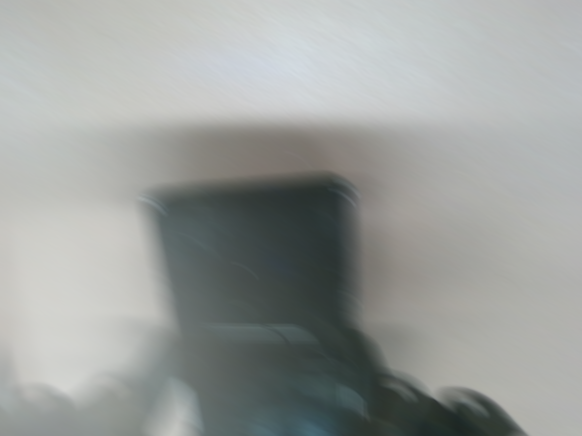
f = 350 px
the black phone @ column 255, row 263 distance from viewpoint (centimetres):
12.4
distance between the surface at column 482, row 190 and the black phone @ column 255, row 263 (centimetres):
8.8
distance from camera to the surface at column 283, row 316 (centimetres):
12.9
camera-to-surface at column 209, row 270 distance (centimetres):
12.6
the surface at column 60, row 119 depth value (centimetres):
12.7
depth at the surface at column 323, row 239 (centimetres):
12.1
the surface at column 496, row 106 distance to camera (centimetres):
12.2
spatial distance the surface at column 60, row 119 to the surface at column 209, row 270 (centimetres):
7.7
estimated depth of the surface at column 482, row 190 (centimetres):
13.1
